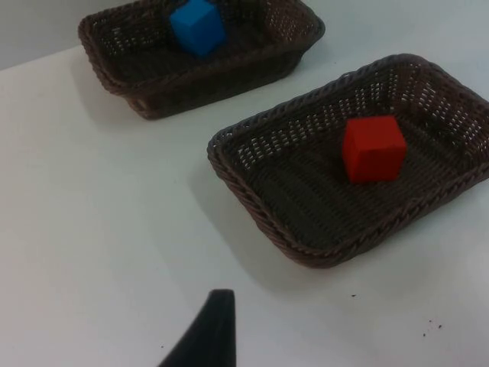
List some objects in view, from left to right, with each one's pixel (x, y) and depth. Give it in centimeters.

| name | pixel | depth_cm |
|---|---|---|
| brown wicker basket | [134, 50] | 67.1 |
| blue cube | [197, 25] | 62.6 |
| brown wicker basket | [283, 163] | 52.9 |
| red cube | [374, 148] | 46.9 |

